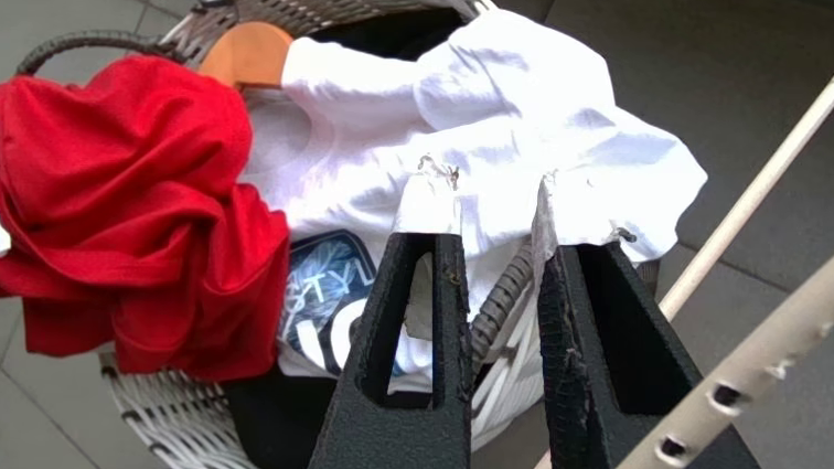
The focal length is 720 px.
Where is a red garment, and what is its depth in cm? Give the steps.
Location: (141, 265)
Edges: (59, 85), (154, 370)
Size in the image = √((154 − 59)² + (370 − 85)²) = 300 px
Real size ≈ 17.0 cm
Distance = focal length × real size ÷ size in the image = 720 × 17.0 ÷ 300 = 40.8 cm
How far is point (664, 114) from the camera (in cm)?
67.2
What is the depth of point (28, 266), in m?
0.394
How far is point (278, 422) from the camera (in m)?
0.442
